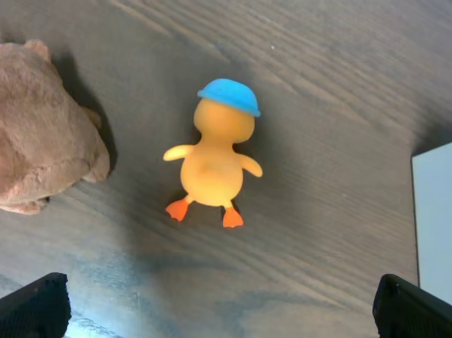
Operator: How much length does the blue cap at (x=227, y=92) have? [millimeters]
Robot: I'd say 42 mm.
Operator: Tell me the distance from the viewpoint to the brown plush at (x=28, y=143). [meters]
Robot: I'd estimate 0.184 m.
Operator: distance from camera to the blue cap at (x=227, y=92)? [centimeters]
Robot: 24.9 cm or so.
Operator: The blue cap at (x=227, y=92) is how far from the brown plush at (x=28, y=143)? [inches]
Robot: About 5.6 in.
